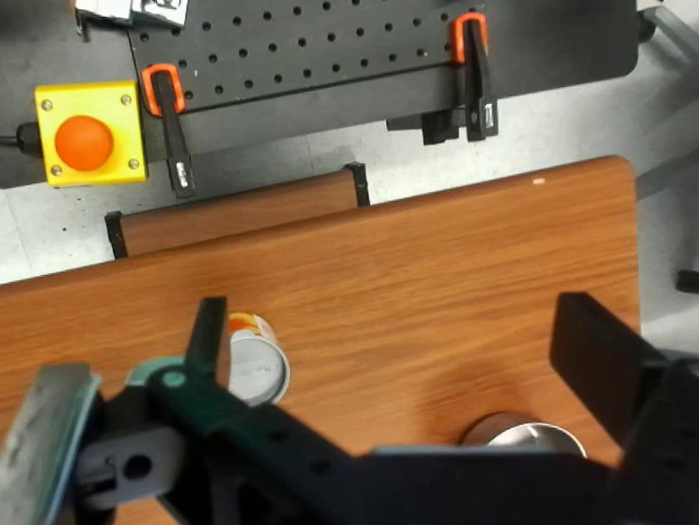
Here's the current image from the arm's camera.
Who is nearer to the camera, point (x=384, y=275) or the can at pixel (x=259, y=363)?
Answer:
The can at pixel (x=259, y=363).
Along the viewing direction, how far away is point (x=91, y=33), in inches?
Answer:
~18.1 in.
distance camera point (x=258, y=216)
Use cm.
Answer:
~109.6 cm.
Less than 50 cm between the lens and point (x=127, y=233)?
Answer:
No.
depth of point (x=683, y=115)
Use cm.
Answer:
~142.1 cm.
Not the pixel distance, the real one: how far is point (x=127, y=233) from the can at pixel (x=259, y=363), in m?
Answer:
~0.650 m.
